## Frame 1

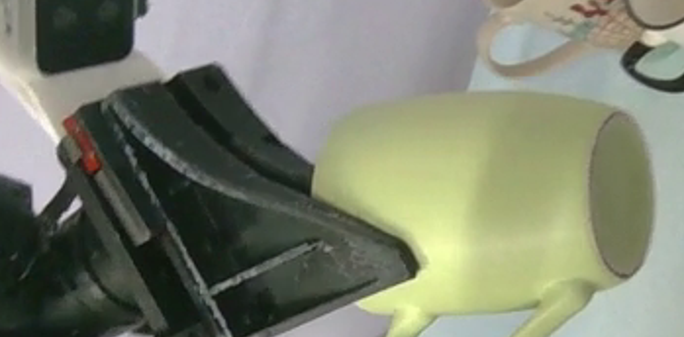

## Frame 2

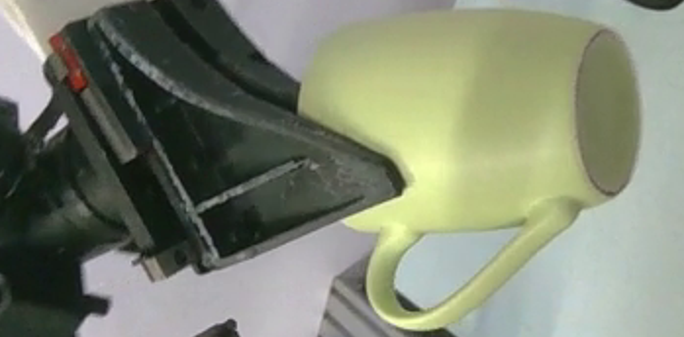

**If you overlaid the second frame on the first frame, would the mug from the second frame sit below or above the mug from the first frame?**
Above

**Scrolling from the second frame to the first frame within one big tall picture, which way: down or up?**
Up

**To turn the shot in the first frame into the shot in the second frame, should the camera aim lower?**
Yes

